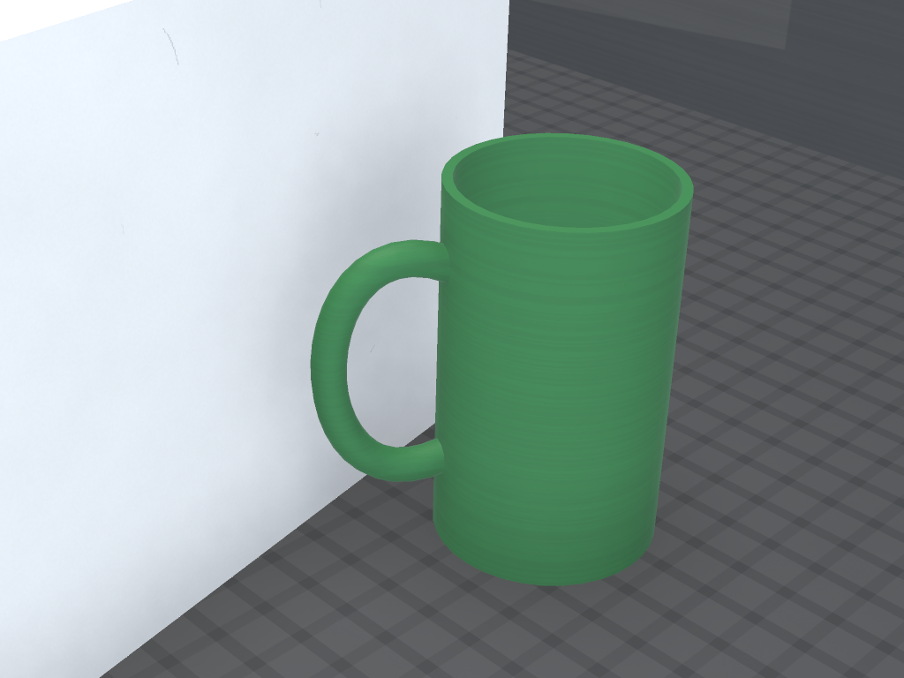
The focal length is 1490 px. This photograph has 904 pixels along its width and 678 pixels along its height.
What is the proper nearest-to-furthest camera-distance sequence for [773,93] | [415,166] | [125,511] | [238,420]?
[125,511] → [238,420] → [415,166] → [773,93]

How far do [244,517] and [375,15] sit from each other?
143mm

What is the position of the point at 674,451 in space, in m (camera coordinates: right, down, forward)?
(0.072, 0.036, 0.483)

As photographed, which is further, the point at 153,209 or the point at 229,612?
the point at 229,612

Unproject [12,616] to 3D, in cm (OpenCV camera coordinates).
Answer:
(-10.3, 6.5, 34.9)

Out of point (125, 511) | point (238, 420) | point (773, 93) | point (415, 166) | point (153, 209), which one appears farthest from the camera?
point (773, 93)

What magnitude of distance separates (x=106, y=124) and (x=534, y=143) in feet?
0.45

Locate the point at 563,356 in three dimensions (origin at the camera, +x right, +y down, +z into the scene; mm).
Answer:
(29, 4, 384)

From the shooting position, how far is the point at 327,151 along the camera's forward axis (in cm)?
39.8

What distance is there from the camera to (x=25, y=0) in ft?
1.83

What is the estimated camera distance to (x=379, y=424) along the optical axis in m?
0.46

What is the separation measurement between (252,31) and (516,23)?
558 millimetres

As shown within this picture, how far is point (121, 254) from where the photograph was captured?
343 millimetres

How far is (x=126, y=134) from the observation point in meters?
0.33

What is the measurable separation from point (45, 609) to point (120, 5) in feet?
0.47

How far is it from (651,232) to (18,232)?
15.3 centimetres

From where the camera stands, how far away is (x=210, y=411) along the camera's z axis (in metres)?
0.39

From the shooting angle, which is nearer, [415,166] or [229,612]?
[229,612]

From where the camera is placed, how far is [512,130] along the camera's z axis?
0.73 meters

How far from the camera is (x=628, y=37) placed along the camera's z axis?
0.84 meters

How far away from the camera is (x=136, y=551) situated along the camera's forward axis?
0.38 metres

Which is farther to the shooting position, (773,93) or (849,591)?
(773,93)

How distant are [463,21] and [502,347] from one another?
107 mm
